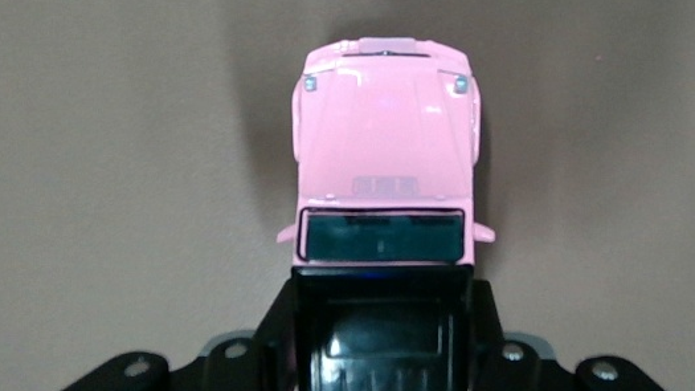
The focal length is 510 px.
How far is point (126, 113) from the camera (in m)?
0.17
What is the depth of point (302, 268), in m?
0.12
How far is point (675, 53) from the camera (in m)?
0.17
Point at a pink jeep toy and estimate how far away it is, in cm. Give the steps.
Location: (384, 106)
Edge pixels: (384, 38), (386, 264)
Size in pixels = √((386 - 384)² + (264 - 38)²) = 226 px
Actual size ≈ 5.9 cm
Distance from the camera = focal length × actual size / size in pixels = 510 × 5.9 / 226 = 13.3 cm
